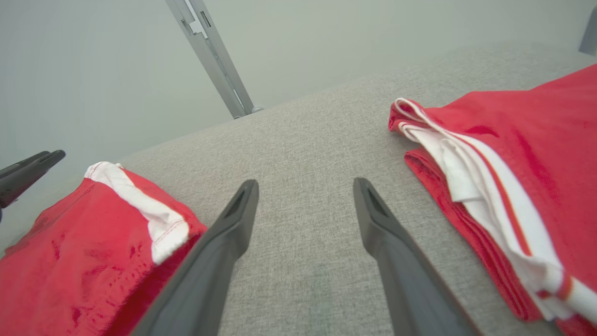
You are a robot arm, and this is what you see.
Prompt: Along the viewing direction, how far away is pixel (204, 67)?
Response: 61.6 cm

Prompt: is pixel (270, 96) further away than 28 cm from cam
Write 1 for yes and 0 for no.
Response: 1

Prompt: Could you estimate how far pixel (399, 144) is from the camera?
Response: 19.9 cm

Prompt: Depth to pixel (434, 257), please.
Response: 12.9 cm

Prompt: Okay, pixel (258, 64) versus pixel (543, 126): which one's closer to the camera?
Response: pixel (543, 126)

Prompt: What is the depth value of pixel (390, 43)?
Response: 58.9 cm

